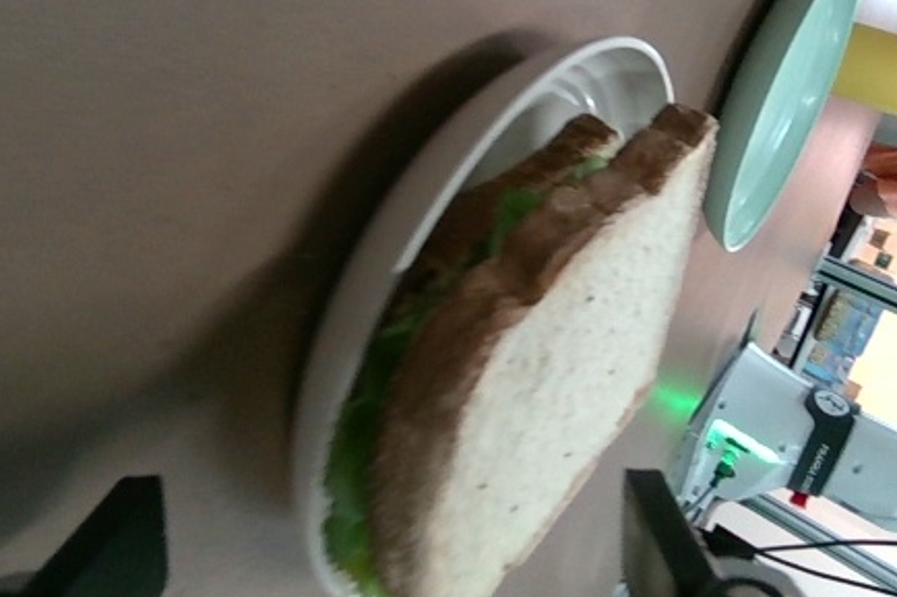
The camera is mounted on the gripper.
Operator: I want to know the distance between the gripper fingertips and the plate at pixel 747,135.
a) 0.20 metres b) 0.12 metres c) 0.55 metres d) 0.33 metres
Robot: d) 0.33 metres
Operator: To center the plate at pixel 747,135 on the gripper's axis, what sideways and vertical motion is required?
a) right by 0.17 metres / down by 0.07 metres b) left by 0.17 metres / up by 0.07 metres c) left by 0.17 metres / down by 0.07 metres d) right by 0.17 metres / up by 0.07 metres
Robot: d) right by 0.17 metres / up by 0.07 metres
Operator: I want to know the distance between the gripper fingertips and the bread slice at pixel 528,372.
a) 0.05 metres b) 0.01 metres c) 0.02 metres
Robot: a) 0.05 metres
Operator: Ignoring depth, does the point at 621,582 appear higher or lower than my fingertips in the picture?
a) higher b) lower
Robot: b) lower
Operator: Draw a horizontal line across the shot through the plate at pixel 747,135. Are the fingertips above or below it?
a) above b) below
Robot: b) below
